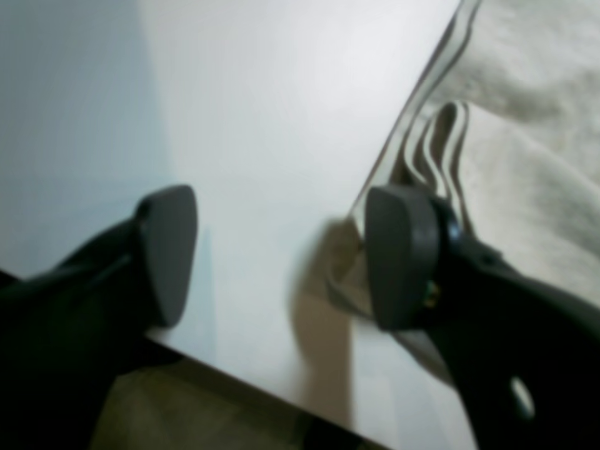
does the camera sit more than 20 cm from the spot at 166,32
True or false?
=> False.
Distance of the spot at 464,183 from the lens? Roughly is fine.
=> 13 cm.
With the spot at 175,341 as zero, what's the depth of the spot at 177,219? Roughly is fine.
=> -4 cm.
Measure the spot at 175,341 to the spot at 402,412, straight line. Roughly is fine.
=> 10 cm.
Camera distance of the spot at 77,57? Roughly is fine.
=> 12 cm.
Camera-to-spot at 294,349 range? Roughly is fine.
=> 14 cm.
